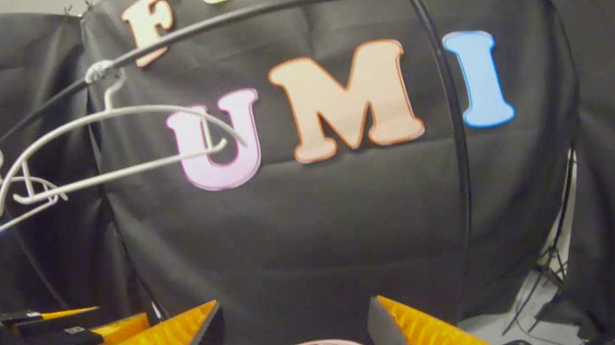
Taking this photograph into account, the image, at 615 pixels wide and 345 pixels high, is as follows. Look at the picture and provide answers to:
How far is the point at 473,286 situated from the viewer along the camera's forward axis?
0.74 m

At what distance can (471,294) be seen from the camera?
2.470 feet

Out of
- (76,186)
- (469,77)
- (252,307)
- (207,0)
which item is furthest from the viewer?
(252,307)

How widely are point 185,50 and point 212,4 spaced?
0.19 meters

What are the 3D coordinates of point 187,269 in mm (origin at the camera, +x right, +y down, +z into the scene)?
(-410, 376, 836)

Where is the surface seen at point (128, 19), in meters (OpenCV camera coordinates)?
(-0.645, -0.670, 0.718)

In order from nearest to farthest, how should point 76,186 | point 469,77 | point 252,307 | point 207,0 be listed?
point 76,186 → point 469,77 → point 207,0 → point 252,307

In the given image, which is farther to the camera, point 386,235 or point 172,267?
point 172,267

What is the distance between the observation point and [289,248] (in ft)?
2.56

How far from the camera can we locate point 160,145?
80.3 centimetres

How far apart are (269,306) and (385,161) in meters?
0.64

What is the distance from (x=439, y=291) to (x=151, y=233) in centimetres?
100.1

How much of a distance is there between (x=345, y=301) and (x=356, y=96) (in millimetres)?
690

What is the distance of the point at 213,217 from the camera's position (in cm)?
79.8

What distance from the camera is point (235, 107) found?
0.75 m

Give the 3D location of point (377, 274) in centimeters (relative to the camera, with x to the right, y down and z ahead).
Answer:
(21.3, 34.2, 75.7)

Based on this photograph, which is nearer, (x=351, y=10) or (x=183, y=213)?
(x=351, y=10)

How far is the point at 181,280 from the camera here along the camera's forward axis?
844 millimetres

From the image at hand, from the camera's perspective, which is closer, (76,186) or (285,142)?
(76,186)

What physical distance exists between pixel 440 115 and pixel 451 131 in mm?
58

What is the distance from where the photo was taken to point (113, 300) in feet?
2.40

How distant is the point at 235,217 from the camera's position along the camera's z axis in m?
0.79

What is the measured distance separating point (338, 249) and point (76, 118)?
1.02 meters
